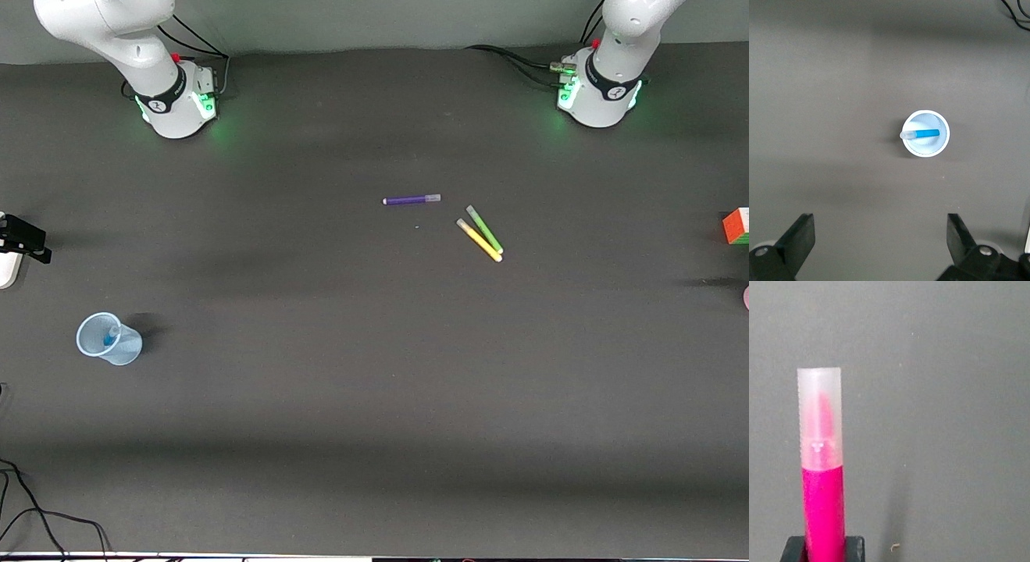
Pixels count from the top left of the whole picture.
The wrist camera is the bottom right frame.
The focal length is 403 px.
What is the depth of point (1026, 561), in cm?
29.9
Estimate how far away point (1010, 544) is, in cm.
30.6
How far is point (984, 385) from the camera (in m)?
0.403
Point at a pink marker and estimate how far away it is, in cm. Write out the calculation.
Pixel: (821, 518)
Opposite edges: (805, 520), (844, 519)
Size in pixels = √((844 − 805)² + (520 − 519)²) = 39 px
Actual size ≈ 1.4 cm
Depth = focal length × actual size / size in pixels = 403 × 1.4 / 39 = 14.5 cm
